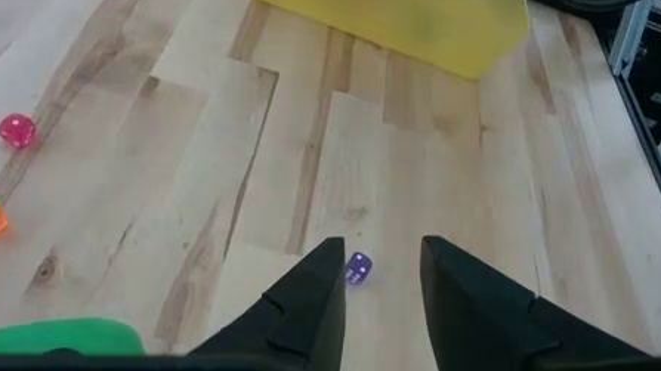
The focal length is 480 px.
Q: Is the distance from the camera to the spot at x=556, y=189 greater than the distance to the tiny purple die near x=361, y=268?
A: Yes
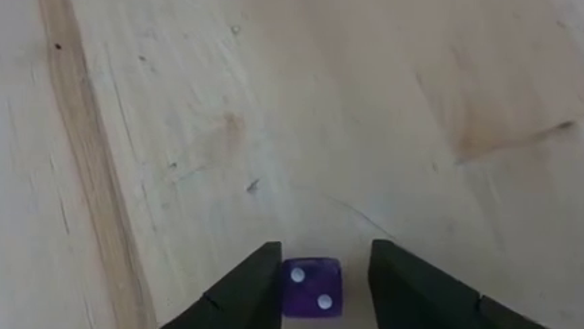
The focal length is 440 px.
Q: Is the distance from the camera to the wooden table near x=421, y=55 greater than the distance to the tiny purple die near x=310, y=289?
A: Yes
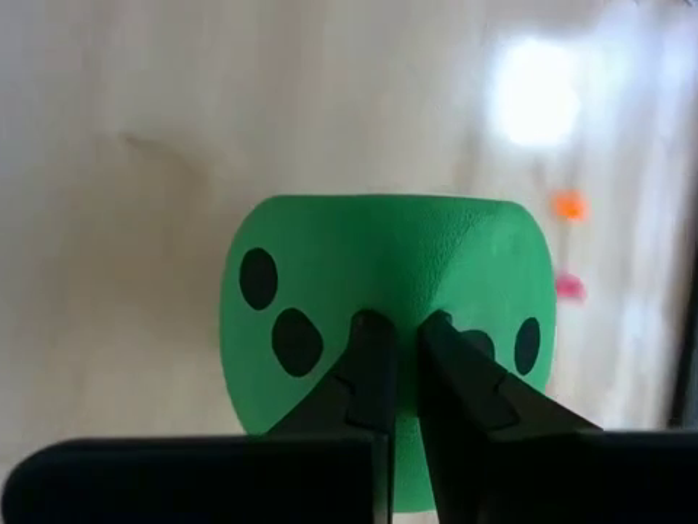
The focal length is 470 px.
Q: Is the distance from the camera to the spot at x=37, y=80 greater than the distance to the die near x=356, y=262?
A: Yes
